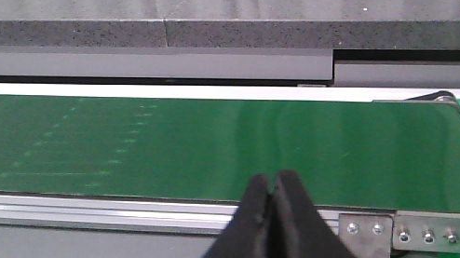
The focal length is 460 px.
Question: Lateral offset direction of the metal bracket at column 366, row 233 relative to the TCP: left or right?
Answer: right

Question: Along the approach axis only, how far from the fingertips to the metal bracket at column 366, row 233? Use metres. No need to be exact. Digits only.
Answer: 0.15

